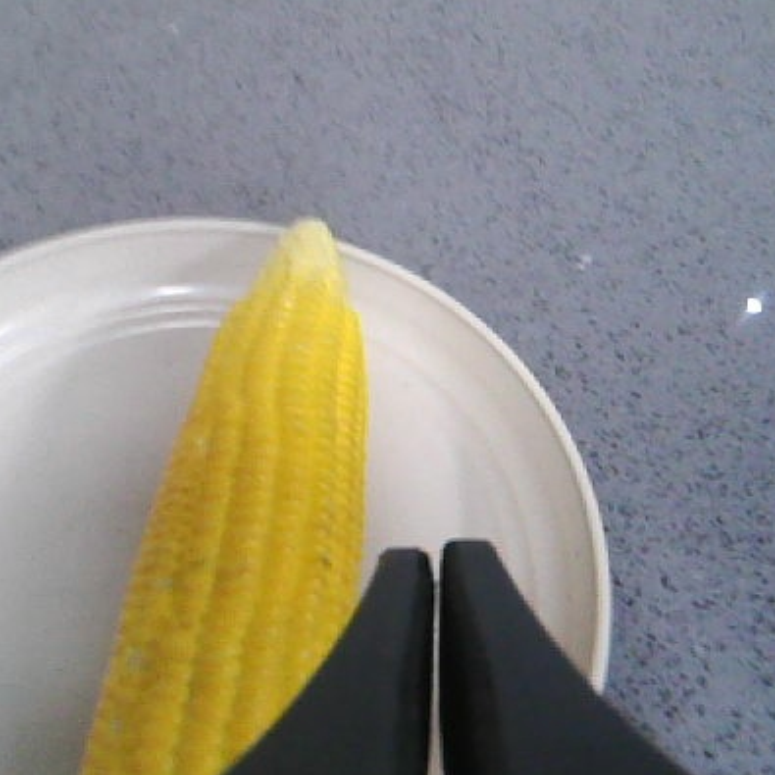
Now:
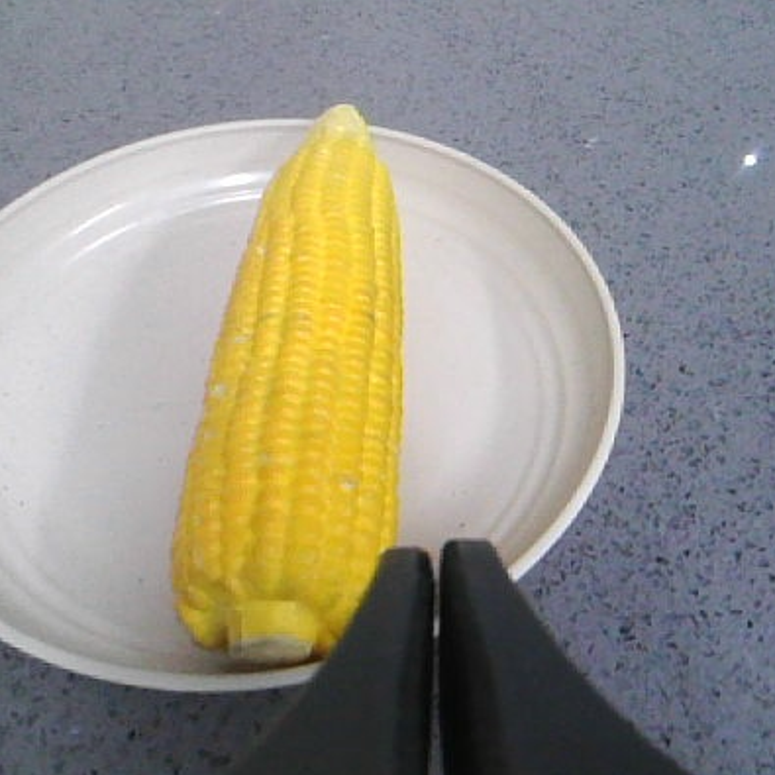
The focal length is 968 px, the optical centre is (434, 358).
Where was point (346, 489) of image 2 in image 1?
out of view
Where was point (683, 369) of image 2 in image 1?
[665, 582]
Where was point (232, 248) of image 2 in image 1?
[166, 376]
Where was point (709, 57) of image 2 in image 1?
[720, 163]
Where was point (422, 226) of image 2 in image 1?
[391, 373]
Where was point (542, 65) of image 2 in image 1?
[539, 150]
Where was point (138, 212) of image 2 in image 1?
[56, 321]
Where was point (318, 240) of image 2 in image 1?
[272, 433]
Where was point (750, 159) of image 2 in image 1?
[754, 305]
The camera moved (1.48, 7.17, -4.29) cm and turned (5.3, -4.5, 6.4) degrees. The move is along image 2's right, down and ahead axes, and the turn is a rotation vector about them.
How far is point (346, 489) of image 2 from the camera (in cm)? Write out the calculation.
Same point in image 1: out of view, so can't triangulate
Depth ≈ 21.3 cm
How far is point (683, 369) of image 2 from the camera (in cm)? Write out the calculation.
Same point in image 1: (665, 582)
Lens distortion: small
Without the rotation = (665, 582) rotated by (-5.3, 4.5, -6.4) degrees = (784, 652)
Disparity in y = 652 - 369 = 283 px
Pixels from centre = 652 - 358 = 294 px
Depth = (focal length * move down - pixels from centre * move ahead) / disparity = (968 * 7.17 - 294 * (-4.29)) / 283 = (6940.56 - (-1261.26)) / 283 = 8201.82 / 283 = 29.0 cm
